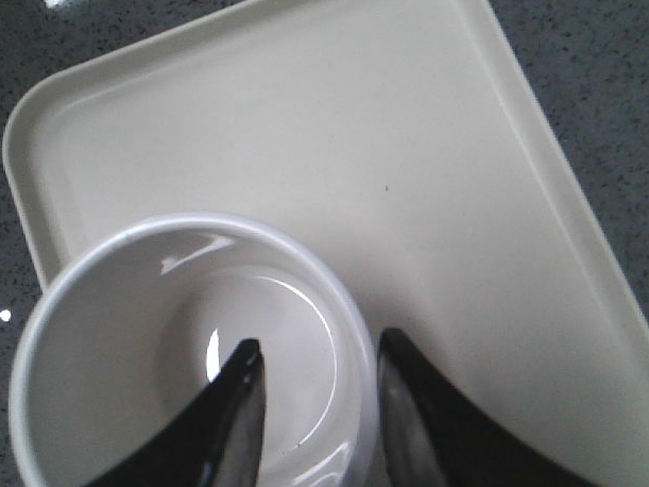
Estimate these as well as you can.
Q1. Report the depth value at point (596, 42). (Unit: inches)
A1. 10 in

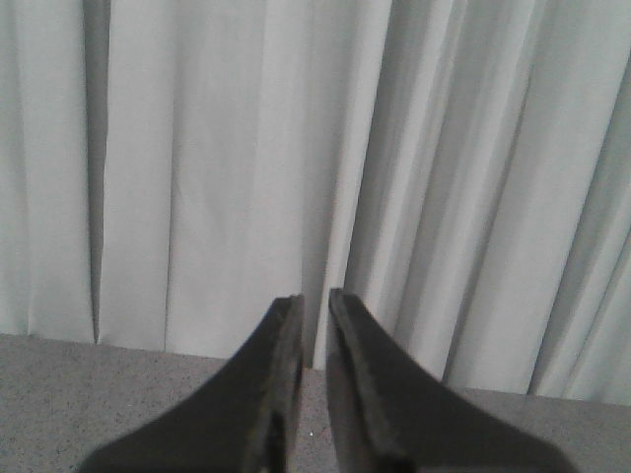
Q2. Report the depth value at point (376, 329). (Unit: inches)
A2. 4 in

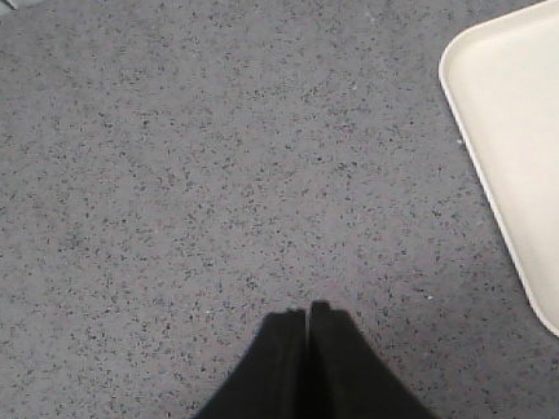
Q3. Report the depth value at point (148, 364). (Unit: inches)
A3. 16 in

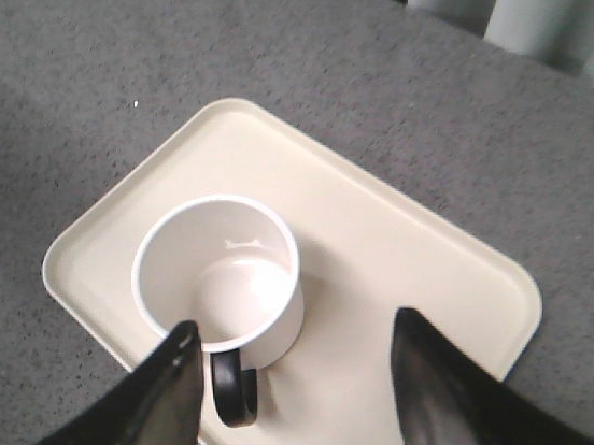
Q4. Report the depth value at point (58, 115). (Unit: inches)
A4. 19 in

